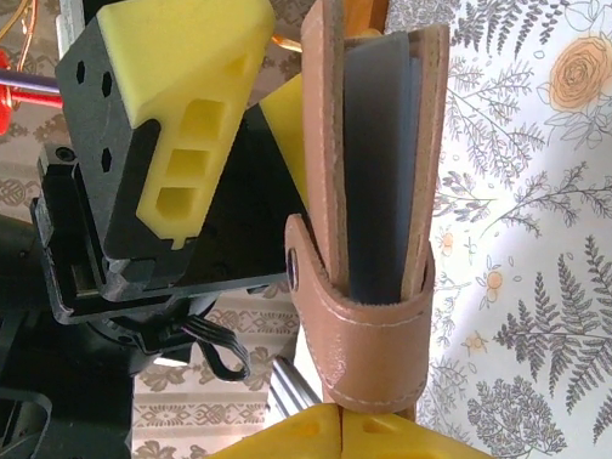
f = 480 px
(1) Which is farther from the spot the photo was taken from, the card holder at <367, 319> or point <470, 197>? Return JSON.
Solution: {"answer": "point <470, 197>"}
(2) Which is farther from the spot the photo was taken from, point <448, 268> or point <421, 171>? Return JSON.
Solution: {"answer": "point <448, 268>"}
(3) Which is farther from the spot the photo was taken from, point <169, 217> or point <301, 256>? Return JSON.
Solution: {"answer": "point <169, 217>"}
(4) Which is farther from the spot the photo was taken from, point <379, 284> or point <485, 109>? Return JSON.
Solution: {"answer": "point <485, 109>"}
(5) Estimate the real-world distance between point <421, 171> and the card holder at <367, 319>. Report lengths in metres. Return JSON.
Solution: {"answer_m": 0.025}
